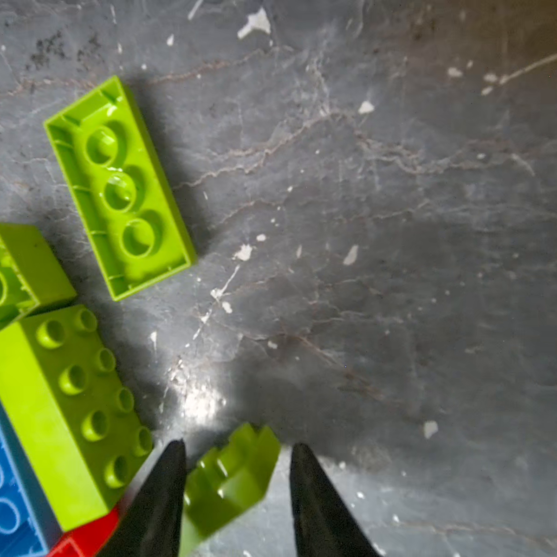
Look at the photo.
Q1. Counting pixel columns from the left edge, does the small green brick at [231, 482] sit in a higher-numbered column than the thick green brick at [63, 414]?
A1. yes

Q2. If this photo were turned upside down, would the thick green brick at [63, 414] show up to the left or right of the small green brick at [231, 482]?
A2. right

